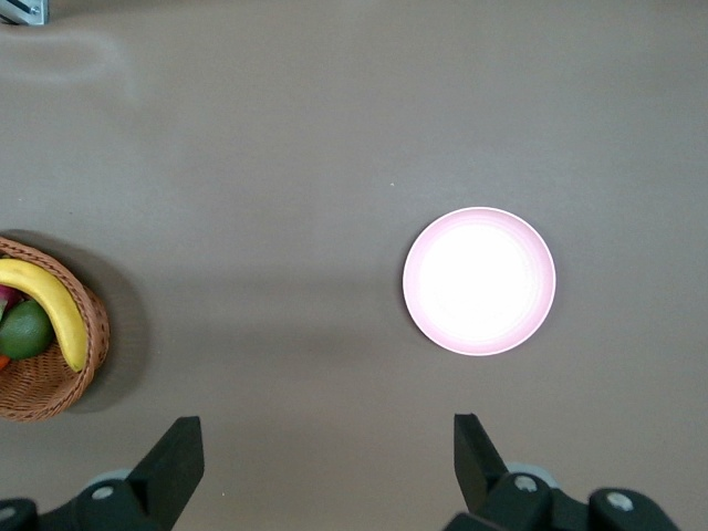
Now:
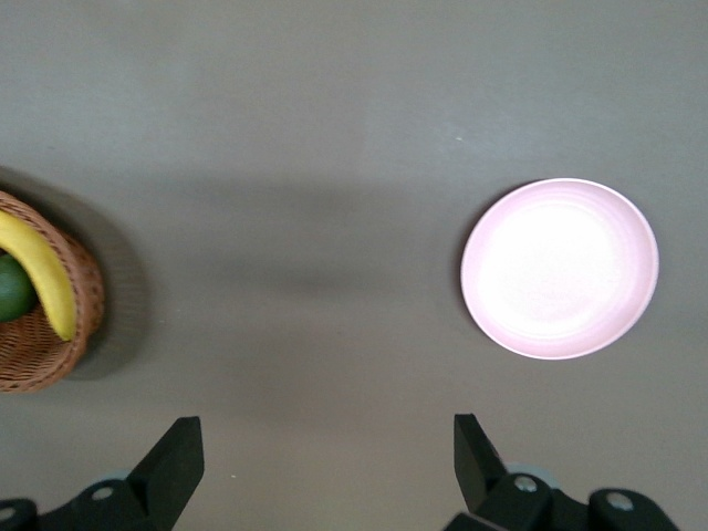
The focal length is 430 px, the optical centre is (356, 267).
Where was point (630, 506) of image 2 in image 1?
on the gripper
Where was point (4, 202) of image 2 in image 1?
[33, 256]
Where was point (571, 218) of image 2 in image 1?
[485, 238]
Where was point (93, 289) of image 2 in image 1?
[101, 326]
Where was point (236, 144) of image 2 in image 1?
[219, 200]
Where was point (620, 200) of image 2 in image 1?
[518, 221]
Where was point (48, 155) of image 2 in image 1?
[67, 219]
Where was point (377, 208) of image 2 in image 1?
[333, 242]
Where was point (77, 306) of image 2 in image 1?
[89, 338]
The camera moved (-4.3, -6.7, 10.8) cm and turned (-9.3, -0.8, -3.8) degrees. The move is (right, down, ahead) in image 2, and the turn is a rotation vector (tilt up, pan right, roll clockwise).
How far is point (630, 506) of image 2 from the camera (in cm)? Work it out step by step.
Same point in image 1: it moves with the camera, so can't triangulate
Depth by eye: about 9.2 cm
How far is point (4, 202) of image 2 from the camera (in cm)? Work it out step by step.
Same point in image 1: (33, 256)
Lens distortion: small
With the camera's turn undone = (33, 256) rotated by (9.3, 0.8, 3.8) degrees = (39, 164)
Disparity in y = 164 - 202 = -38 px
Pixels from centre = 164 - 267 = -103 px
Depth = (focal length * move down - pixels from centre * move ahead) / disparity = (430 * (-6.7) - (-103) * 10.8) / (-38) = (-2881 - (-1112.4)) / (-38) = -1768.6 / (-38) = 46.5 cm
